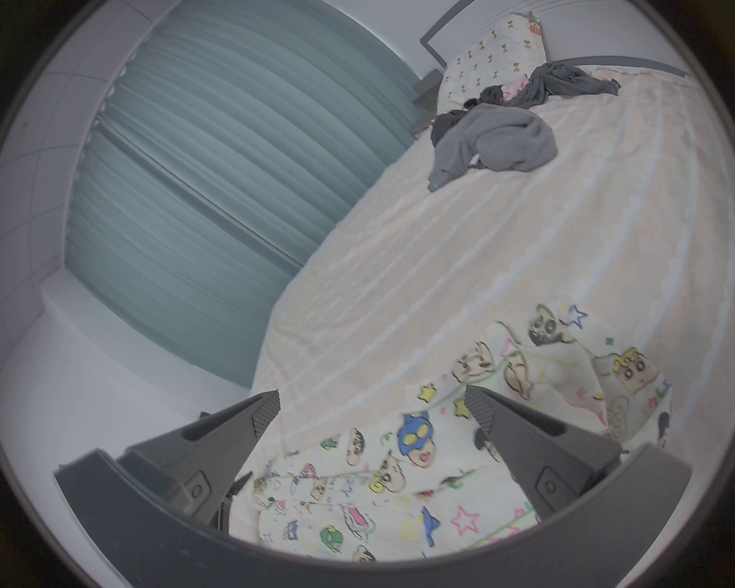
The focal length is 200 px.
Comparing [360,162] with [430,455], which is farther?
[360,162]

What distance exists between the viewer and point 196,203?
106.5cm

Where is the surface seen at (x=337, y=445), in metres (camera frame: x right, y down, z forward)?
(-0.046, 0.231, 0.259)

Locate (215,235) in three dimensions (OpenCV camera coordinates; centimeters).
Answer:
(-113.4, -44.5, 122.2)

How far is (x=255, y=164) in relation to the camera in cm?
108.2

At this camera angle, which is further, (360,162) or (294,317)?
(360,162)

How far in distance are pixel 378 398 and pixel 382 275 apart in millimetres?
263

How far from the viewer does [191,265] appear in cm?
126.0

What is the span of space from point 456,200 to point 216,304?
188.6 cm

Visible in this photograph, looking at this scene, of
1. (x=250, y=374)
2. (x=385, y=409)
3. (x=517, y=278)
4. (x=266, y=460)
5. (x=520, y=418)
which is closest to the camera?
(x=520, y=418)

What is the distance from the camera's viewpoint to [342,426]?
0.288m

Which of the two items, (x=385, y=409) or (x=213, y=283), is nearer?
(x=385, y=409)

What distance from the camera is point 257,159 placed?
107.0 cm

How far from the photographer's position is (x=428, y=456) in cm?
14.5

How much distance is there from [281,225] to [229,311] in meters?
0.903

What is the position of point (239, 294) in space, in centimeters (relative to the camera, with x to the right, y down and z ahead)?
(-107.5, 0.1, 149.4)

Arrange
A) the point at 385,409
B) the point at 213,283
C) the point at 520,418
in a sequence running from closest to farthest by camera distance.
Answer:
the point at 520,418
the point at 385,409
the point at 213,283

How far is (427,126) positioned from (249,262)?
5.370 feet

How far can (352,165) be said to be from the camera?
1242 mm

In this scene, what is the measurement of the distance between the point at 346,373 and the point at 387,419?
0.140 meters

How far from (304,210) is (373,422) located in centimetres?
139.6

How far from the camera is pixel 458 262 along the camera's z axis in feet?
0.945

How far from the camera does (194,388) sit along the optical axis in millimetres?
1527
